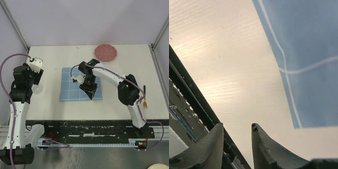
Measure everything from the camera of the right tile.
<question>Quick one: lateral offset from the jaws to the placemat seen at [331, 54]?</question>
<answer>Roughly 8.4 cm to the right for the placemat seen at [331, 54].</answer>
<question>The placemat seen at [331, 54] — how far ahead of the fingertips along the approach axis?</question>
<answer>Around 5.4 cm forward.</answer>
